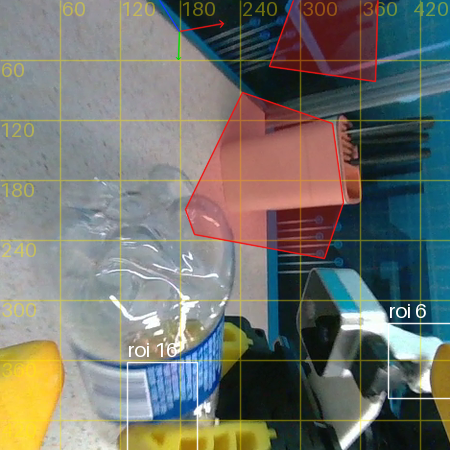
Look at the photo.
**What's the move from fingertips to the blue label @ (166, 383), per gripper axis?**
Left 27 millimeters, down 35 millimeters, forward 23 millimeters

